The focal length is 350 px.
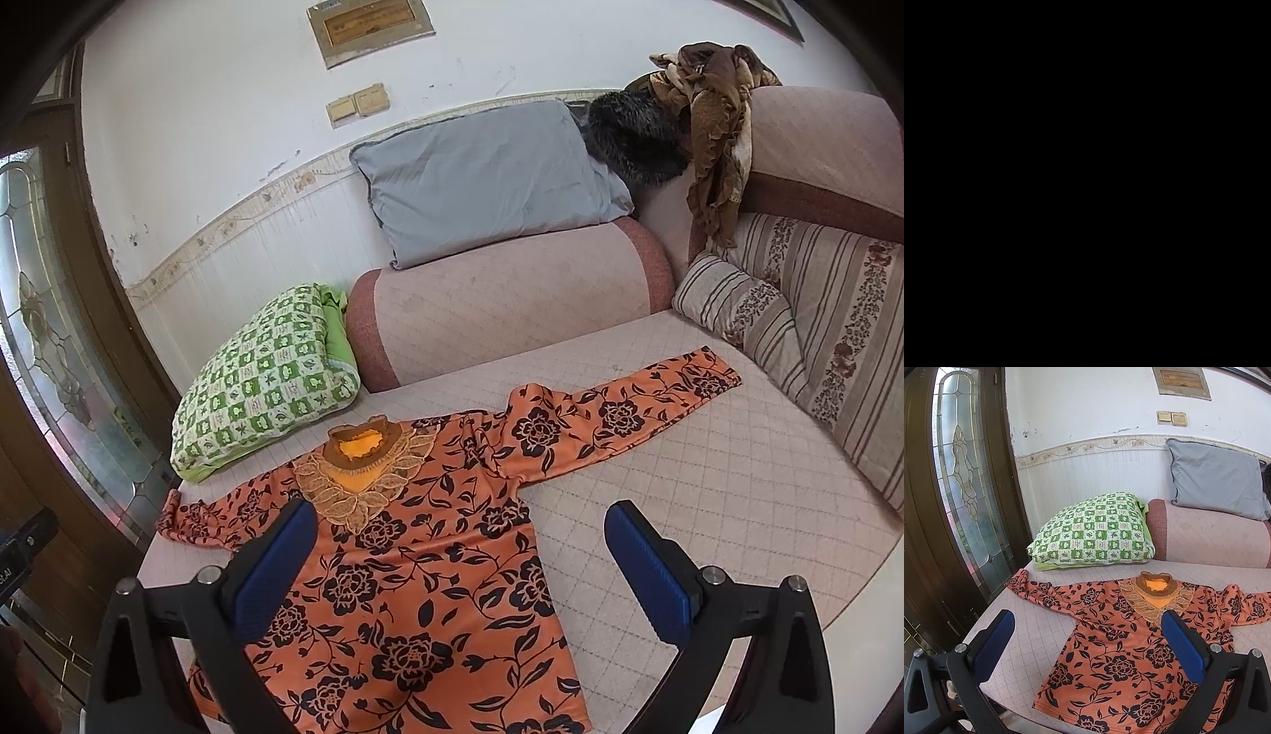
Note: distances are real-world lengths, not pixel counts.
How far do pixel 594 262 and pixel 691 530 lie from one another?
598mm

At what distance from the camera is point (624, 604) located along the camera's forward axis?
0.265 m

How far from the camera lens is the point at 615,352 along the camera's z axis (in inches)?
24.22

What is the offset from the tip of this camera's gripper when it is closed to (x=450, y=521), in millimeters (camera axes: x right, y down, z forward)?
(-11, 118, 282)

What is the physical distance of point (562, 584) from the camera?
0.309m

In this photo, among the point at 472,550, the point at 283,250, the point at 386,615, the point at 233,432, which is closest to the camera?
the point at 386,615

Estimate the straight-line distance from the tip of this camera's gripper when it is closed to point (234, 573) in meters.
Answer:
0.086

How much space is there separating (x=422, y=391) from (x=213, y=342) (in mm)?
894

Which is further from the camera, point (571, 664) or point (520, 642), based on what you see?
point (520, 642)

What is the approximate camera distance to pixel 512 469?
17.59 inches

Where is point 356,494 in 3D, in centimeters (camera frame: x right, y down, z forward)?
(-15.5, 14.8, 49.5)

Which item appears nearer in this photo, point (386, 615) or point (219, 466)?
point (386, 615)

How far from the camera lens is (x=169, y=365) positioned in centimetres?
97.7

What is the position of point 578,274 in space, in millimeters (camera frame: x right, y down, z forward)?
(263, -267, 693)

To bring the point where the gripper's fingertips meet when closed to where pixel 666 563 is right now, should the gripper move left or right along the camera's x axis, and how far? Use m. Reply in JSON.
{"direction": "right", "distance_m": 0.052}

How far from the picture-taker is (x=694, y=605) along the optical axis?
5.4 cm

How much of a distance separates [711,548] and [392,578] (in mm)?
358

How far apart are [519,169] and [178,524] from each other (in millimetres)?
1114

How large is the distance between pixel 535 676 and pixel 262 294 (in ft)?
3.785

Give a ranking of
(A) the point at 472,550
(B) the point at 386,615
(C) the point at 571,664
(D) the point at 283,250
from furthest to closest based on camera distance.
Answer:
(D) the point at 283,250
(A) the point at 472,550
(B) the point at 386,615
(C) the point at 571,664

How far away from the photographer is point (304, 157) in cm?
73.6

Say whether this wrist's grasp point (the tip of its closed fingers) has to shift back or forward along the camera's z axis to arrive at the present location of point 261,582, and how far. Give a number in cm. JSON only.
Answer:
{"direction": "back", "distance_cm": 6.0}

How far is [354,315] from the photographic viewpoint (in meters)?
0.780

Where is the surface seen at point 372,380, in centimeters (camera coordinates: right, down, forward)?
(-19.8, -4.0, 78.1)

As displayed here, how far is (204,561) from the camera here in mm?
437

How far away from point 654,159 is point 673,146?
0.222 feet

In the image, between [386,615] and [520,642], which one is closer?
[520,642]
